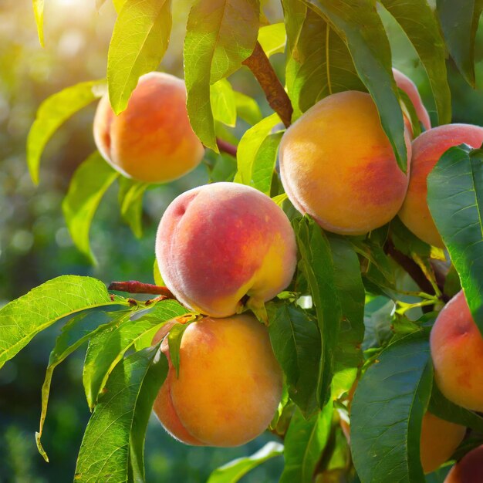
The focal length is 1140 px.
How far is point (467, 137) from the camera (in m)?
0.63
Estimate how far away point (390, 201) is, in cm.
61.9
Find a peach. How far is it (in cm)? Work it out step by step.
Pixel: (342, 165)
Opposite edges: (321, 100), (366, 231)
Apparent size = √((366 − 321)² + (231 − 100)²) = 139 px
Real size ≈ 7.4 cm
Depth = focal length × real size ÷ apparent size = 1140 × 7.4 ÷ 139 = 60.7 cm
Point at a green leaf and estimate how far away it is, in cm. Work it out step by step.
Pixel: (320, 296)
Opposite edges: (311, 219), (325, 403)
Apparent size = √((325 − 311)² + (403 − 219)²) = 185 px
Real size ≈ 9.4 cm
Depth = focal length × real size ÷ apparent size = 1140 × 9.4 ÷ 185 = 57.9 cm
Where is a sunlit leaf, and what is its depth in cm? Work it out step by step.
Pixel: (461, 217)
Opposite edges: (452, 148), (481, 332)
Apparent size = √((481 − 452)² + (332 − 148)²) = 186 px
Real size ≈ 9.0 cm
Depth = focal length × real size ÷ apparent size = 1140 × 9.0 ÷ 186 = 55.2 cm
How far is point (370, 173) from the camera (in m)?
0.61
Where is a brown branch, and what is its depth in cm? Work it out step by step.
Pixel: (270, 84)
Opposite edges: (253, 51), (289, 125)
Apparent size = √((289 − 253)² + (125 − 51)²) = 82 px
Real size ≈ 4.7 cm
Depth = focal length × real size ÷ apparent size = 1140 × 4.7 ÷ 82 = 65.3 cm
